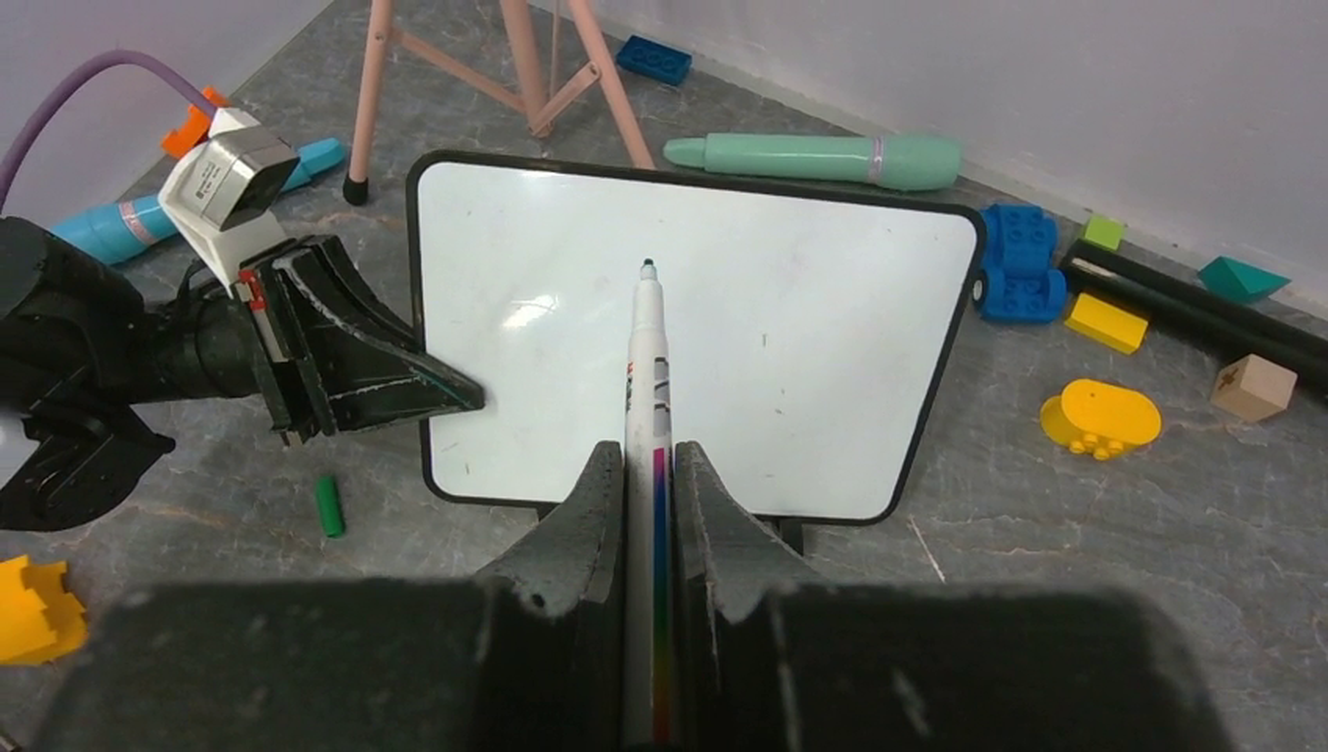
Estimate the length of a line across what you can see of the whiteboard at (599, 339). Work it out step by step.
Actual span ≈ 29.2 cm
Endpoints: (415, 322), (938, 371)
Apparent span = √((938 - 415)² + (371 - 322)²) = 525 px
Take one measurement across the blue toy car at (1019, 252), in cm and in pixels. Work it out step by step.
Actual span ≈ 8.7 cm
Endpoints: (1019, 206), (1019, 321)
Apparent span = 321 - 206 = 115 px
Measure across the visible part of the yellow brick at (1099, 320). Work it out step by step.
Actual span ≈ 5.2 cm
Endpoints: (1072, 308), (1142, 339)
Apparent span = √((1142 - 1072)² + (339 - 308)²) = 77 px
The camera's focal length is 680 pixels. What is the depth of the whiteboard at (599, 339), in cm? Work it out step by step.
Depth = focal length · actual span / apparent span = 680 · 29.2 / 525 = 37.8 cm
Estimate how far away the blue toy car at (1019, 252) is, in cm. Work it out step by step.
Depth = focal length · actual span / apparent span = 680 · 8.7 / 115 = 51.4 cm
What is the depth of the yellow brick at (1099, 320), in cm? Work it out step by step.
Depth = focal length · actual span / apparent span = 680 · 5.2 / 77 = 45.9 cm
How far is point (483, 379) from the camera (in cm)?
37.7
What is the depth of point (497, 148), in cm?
59.7
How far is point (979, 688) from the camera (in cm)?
3.1
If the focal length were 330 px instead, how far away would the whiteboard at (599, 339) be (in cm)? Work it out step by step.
Depth = focal length · actual span / apparent span = 330 · 29.2 / 525 = 18.4 cm
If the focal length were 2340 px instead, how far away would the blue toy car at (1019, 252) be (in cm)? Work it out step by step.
Depth = focal length · actual span / apparent span = 2340 · 8.7 / 115 = 177.0 cm
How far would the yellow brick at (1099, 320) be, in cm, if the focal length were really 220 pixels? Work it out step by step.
Depth = focal length · actual span / apparent span = 220 · 5.2 / 77 = 14.9 cm
